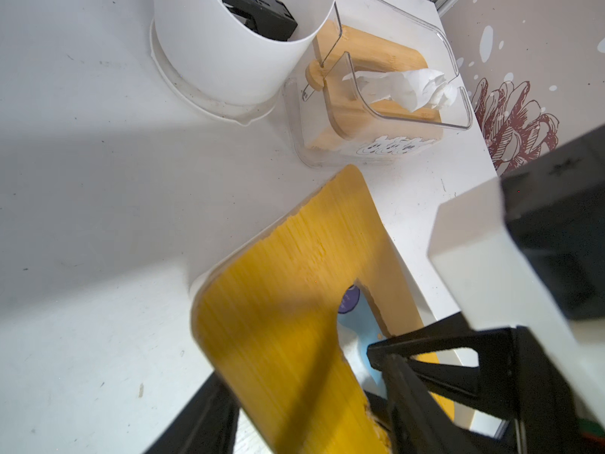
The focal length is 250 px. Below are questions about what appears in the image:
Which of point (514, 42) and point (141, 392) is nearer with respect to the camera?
point (141, 392)

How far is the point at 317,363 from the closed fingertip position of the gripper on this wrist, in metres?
0.002

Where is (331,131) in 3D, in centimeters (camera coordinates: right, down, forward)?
(2.7, -8.4, 23.6)

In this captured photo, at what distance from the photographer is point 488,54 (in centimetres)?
55.1

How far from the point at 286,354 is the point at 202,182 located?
18.1 cm

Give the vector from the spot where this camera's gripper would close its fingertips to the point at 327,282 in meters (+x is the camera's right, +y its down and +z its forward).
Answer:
(0.005, -0.027, 0.011)

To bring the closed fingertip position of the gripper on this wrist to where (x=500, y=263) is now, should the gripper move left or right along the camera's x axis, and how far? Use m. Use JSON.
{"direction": "right", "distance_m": 0.038}

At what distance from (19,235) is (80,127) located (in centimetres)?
7.9

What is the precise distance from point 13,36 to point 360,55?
0.889 feet

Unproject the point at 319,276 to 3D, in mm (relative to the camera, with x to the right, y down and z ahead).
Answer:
(7, 19, 104)

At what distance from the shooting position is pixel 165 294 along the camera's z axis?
0.655 ft

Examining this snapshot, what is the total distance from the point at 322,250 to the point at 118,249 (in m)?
0.163

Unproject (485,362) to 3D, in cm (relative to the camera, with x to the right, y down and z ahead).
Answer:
(8.9, 6.1, 12.0)

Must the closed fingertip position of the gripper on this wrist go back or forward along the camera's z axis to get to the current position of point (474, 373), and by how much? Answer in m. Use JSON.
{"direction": "forward", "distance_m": 0.032}

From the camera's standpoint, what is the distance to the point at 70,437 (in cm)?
16.2

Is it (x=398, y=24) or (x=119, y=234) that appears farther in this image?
(x=398, y=24)

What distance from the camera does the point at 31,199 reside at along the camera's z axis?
17.5 cm

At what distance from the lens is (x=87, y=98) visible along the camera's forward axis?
201mm

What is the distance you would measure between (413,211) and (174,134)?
1.025ft

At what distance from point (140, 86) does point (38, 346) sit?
189 mm

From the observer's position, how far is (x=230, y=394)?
0.083 meters

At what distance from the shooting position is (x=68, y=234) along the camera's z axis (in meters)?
0.180

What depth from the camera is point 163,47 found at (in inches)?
7.96

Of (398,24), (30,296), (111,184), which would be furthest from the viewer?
(398,24)

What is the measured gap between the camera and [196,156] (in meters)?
0.231

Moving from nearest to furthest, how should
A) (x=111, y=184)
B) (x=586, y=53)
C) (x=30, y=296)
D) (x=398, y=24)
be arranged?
(x=30, y=296)
(x=111, y=184)
(x=398, y=24)
(x=586, y=53)

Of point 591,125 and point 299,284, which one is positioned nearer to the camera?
point 299,284
